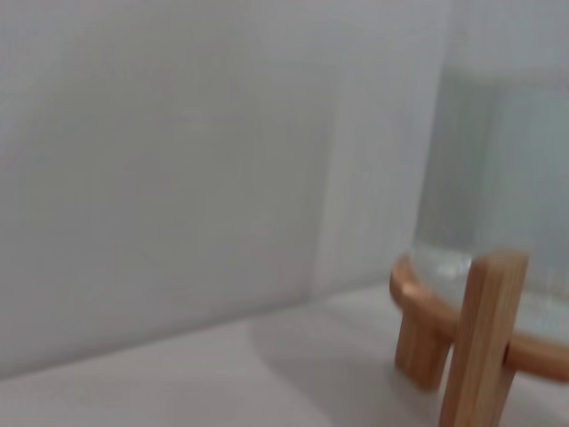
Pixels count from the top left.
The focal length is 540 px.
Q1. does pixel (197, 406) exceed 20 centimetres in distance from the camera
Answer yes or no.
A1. Yes

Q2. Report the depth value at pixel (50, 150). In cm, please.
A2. ~33.4 centimetres

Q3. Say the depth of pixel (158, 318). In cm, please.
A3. ~42.2 centimetres

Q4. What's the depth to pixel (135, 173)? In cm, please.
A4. ~37.3 centimetres

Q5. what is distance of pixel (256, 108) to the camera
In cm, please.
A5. ~42.1 centimetres

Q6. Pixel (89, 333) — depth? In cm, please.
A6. ~38.7 centimetres

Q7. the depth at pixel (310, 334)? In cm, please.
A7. ~43.3 centimetres

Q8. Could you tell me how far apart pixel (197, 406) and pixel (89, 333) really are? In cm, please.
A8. ~10.7 centimetres

